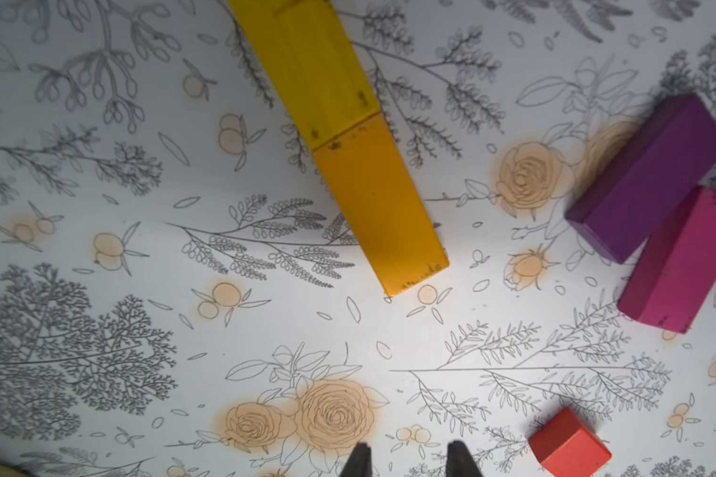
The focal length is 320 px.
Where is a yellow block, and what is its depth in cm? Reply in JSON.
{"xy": [309, 67], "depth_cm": 10.6}
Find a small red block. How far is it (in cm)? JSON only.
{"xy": [569, 448], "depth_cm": 16.7}
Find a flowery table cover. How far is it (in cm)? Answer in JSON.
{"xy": [437, 327], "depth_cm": 15.5}
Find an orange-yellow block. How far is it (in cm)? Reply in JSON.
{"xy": [378, 204], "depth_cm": 12.1}
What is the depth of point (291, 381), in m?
0.157
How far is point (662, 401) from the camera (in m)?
0.182
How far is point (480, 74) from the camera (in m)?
0.124
